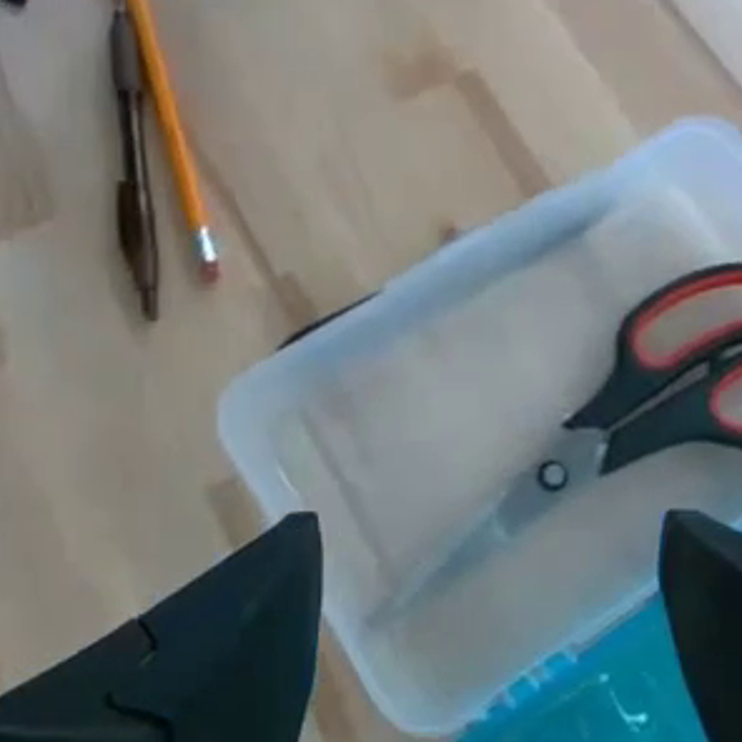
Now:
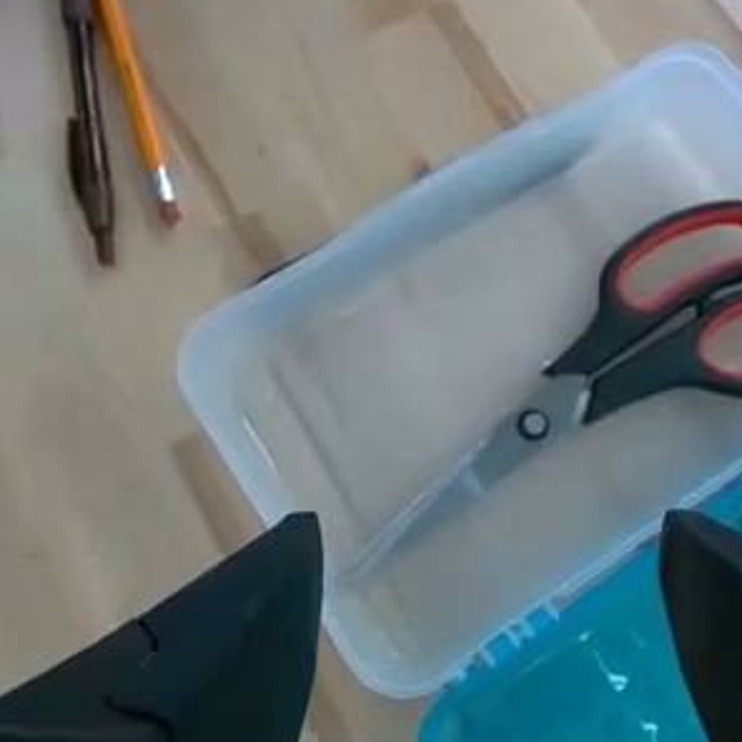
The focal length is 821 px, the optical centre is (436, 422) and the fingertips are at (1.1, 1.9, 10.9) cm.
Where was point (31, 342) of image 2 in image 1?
[79, 391]
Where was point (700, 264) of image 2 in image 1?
[712, 323]
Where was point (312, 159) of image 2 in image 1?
[344, 221]
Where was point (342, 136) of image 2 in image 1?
[372, 200]
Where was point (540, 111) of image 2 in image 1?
[560, 179]
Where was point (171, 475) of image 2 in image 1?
[209, 519]
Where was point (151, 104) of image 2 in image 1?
[194, 166]
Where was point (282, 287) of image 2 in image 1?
[316, 344]
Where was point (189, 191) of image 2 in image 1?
[229, 251]
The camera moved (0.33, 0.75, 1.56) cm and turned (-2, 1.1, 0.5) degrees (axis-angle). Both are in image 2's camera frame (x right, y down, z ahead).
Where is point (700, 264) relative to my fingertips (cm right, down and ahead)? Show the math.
Match in image 1: (712, 323)
Lens distortion: small
Corrected for the turn = (712, 323) rotated by (2, -1.1, -0.5) degrees = (695, 292)
Shift in y = 292 - 264 = 28 px
Pixels from centre = 292 - 422 = -130 px
Depth = (focal length * move down - pixels from centre * move ahead) / shift = (821 * 0.75 - (-130) * 1.56) / 28 = (615.75 - (-202.8)) / 28 = 818.55 / 28 = 29.2 cm
Right of the camera = (x - centre x) * depth / focal length = (700 - 436) * 29.2 / 821 = 9.4 cm
Down from the camera = (y - centre y) * depth / focal length = (264 - 422) * 29.2 / 821 = -5.6 cm
From the fingertips = (right, down, depth) - fingertips = (9.4, -5.6, 29.2) - (1.1, 1.9, 10.9) = (8.3, -7.5, 18.3) cm
If I closed now, would that point be between the fingertips? no
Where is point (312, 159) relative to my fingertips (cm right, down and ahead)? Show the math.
Match in image 1: (344, 221)
Lens distortion: small
Corrected for the turn = (344, 221) rotated by (2, -1.1, -0.5) degrees = (325, 191)
Shift in y = 191 - 159 = 32 px
Pixels from centre = 191 - 422 = -231 px
Depth = (focal length * move down - pixels from centre * move ahead) / shift = (821 * 0.75 - (-231) * 1.56) / 32 = (615.75 - (-360.36)) / 32 = 976.11 / 32 = 30.5 cm
Right of the camera = (x - centre x) * depth / focal length = (312 - 436) * 30.5 / 821 = -4.6 cm
Down from the camera = (y - centre y) * depth / focal length = (159 - 422) * 30.5 / 821 = -9.8 cm
From the fingertips = (right, down, depth) - fingertips = (-4.6, -9.8, 30.5) - (1.1, 1.9, 10.9) = (-5.7, -11.7, 19.6) cm
If I closed now, would that point be between the fingertips? no
